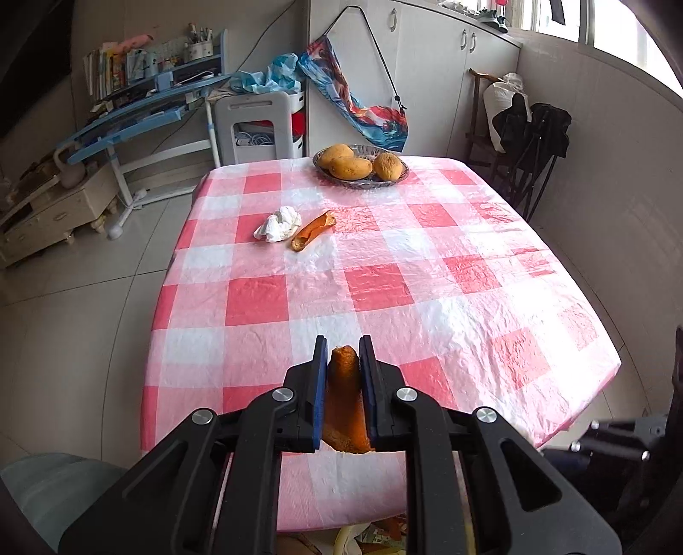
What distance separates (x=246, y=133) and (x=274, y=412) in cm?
123.3

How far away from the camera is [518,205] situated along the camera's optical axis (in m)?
1.116

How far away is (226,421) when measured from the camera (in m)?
0.068

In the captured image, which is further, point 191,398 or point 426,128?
point 426,128

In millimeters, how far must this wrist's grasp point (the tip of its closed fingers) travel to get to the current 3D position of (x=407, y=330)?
99

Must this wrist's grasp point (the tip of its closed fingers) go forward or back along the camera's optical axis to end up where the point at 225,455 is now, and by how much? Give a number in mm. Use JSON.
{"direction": "back", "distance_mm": 71}

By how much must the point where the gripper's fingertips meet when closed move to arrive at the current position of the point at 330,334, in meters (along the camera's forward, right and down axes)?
(0.075, -0.008, 0.011)

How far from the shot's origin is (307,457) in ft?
0.456

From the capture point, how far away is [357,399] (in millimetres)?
103

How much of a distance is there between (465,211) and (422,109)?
3.532ft

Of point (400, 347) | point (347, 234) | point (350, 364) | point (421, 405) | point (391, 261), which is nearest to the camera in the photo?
point (421, 405)

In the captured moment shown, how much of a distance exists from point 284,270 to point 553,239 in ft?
4.794

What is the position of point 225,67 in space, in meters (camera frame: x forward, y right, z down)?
(0.827, -0.524, -0.957)

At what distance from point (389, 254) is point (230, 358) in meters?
0.186

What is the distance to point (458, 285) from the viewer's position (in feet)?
0.813

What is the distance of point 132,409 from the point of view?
1.551 ft

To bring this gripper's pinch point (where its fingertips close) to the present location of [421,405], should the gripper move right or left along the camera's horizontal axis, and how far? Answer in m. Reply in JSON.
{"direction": "right", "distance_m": 0.025}

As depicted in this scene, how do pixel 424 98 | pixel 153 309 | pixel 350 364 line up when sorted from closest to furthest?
1. pixel 350 364
2. pixel 153 309
3. pixel 424 98

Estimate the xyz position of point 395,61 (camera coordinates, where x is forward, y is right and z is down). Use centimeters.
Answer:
(87.0, 24.8, -97.5)

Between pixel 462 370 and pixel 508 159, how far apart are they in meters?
1.204

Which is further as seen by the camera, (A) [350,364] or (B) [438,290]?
(B) [438,290]

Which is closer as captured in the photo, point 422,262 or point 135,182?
point 422,262

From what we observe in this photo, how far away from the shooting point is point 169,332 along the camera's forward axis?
190 mm

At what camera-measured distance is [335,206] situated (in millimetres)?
330

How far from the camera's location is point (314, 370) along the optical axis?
8.8 centimetres

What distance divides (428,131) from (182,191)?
1.339 metres

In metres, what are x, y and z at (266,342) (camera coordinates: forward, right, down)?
(0.197, -0.058, 0.051)
